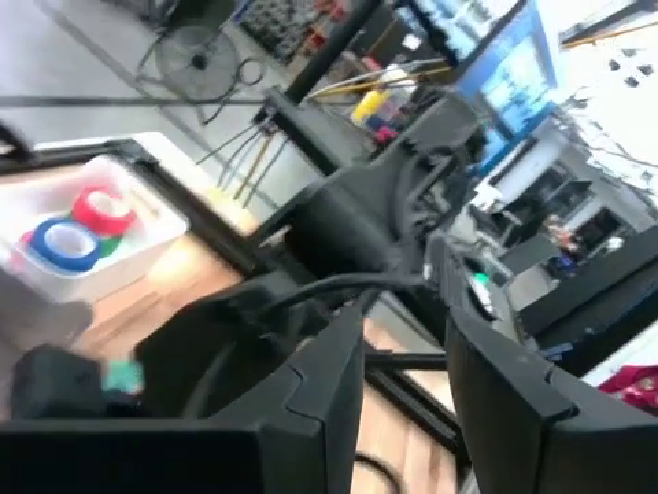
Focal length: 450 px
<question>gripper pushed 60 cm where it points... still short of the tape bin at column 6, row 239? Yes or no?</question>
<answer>no</answer>
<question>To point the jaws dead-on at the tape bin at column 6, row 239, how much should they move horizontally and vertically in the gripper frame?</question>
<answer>The sideways and vertical offset from the gripper's axis to the tape bin at column 6, row 239 is 0.322 m to the left and 0.065 m down.</answer>
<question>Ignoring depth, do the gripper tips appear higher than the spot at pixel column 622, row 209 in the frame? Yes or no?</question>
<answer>No.</answer>
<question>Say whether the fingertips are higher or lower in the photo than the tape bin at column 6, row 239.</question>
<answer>In the photo, the fingertips appear lower than the tape bin at column 6, row 239.</answer>
